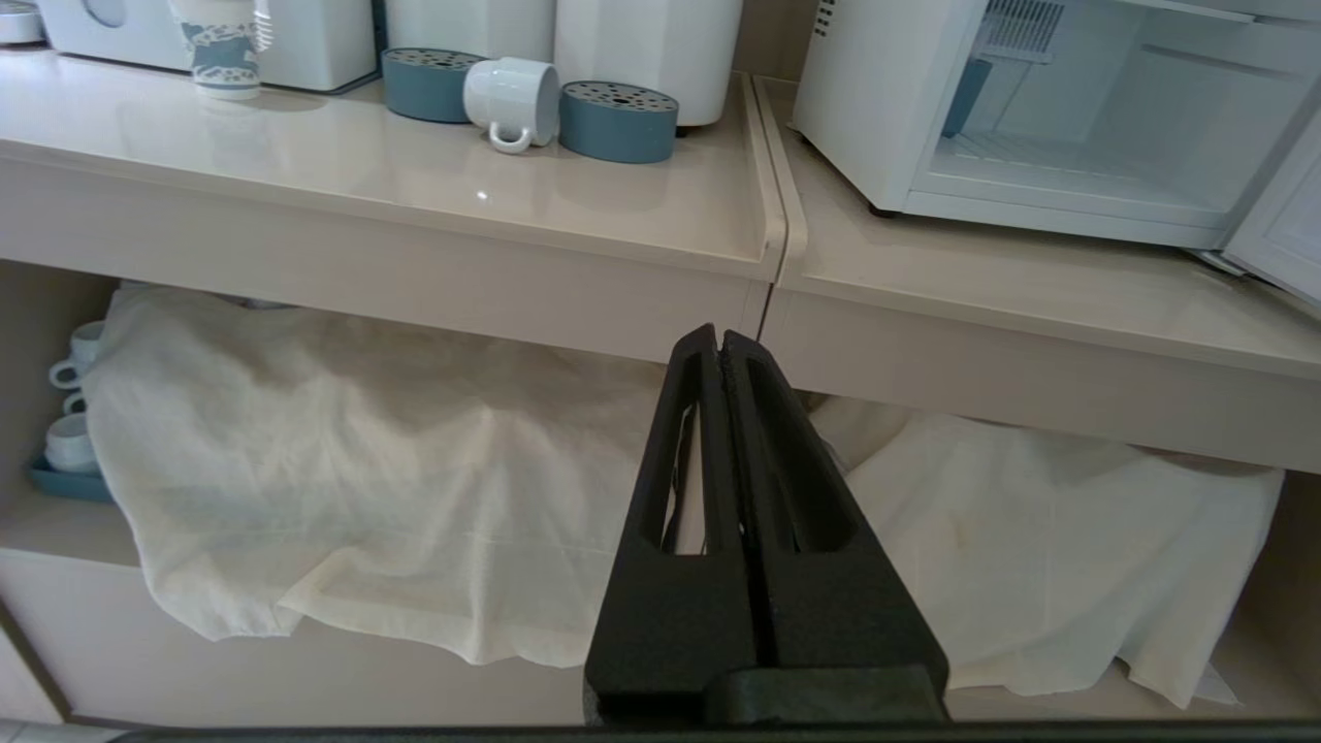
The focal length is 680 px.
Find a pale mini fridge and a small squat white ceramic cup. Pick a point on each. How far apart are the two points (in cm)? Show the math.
Pale mini fridge: at (1085, 117), depth: about 78.4 cm
Small squat white ceramic cup: at (70, 455), depth: about 80.5 cm
Gap in the image plane: about 126.9 cm
Depth gap = 80.5 - 78.4 = 2.1 cm
Straight-line distance = sqrt(gap in the image plane^2 + depth gap^2) = sqrt(126.9^2 + 2.1^2) = 126.9 cm
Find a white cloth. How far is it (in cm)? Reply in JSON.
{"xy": [368, 471], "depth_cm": 76.1}
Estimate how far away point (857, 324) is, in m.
0.52
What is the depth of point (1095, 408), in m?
0.55
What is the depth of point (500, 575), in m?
0.76
